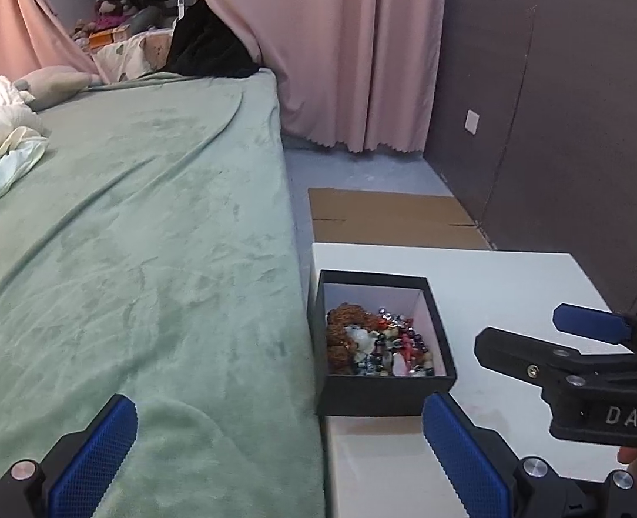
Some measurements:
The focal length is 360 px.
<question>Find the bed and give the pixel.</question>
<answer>75,287</answer>
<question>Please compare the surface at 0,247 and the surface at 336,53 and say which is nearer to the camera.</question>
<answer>The surface at 0,247.</answer>
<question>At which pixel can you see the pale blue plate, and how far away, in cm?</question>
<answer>No pale blue plate in view.</answer>
